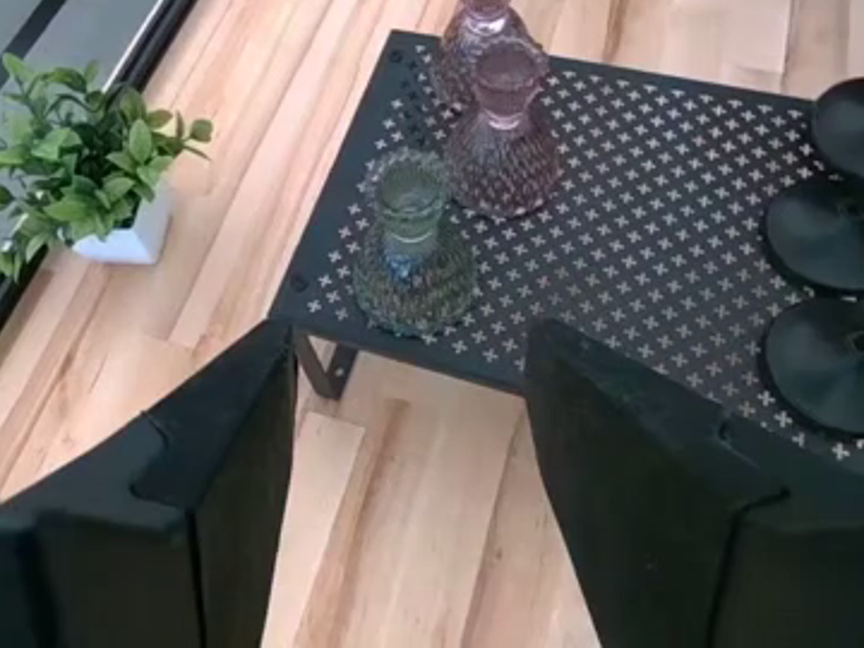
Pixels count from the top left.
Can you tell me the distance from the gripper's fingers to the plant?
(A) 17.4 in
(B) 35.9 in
(A) 17.4 in
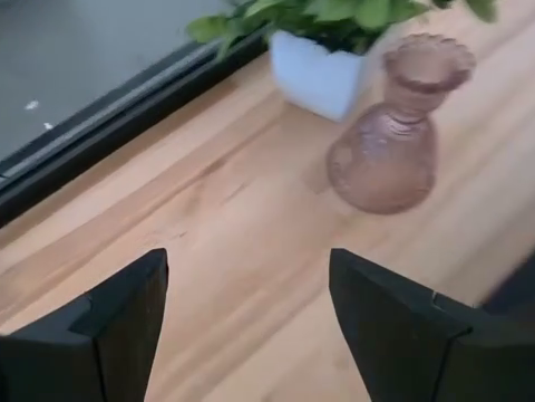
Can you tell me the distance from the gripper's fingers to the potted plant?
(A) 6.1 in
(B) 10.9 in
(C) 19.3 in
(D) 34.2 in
(A) 6.1 in
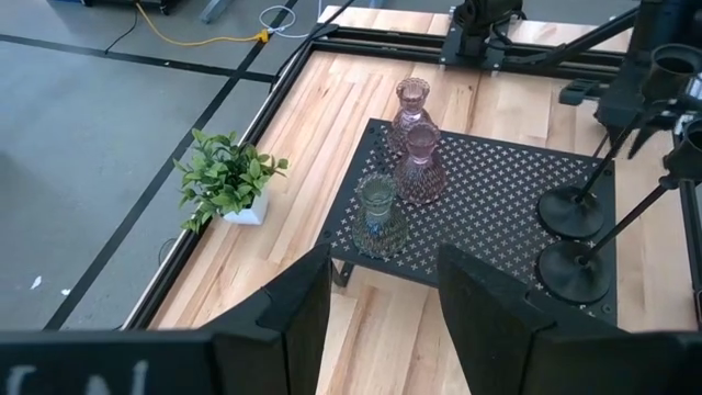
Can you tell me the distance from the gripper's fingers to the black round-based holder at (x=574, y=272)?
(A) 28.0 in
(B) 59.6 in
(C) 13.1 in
(C) 13.1 in
